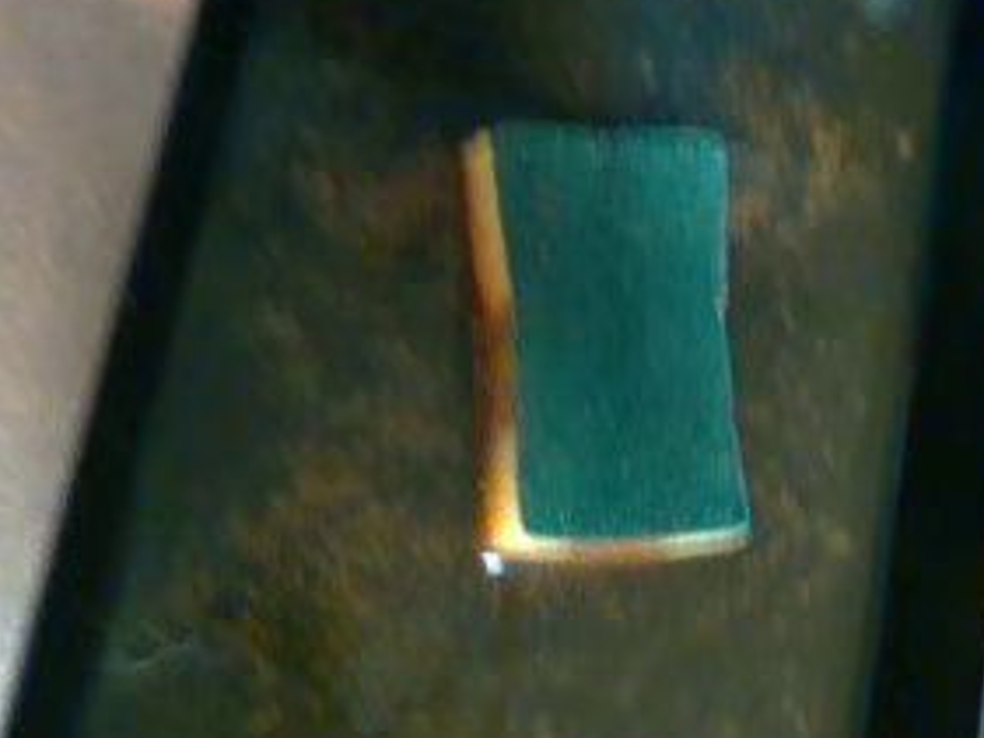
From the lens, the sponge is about 24.0 centimeters away.
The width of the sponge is 5.2 centimeters.
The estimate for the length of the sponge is 9.1 centimeters.
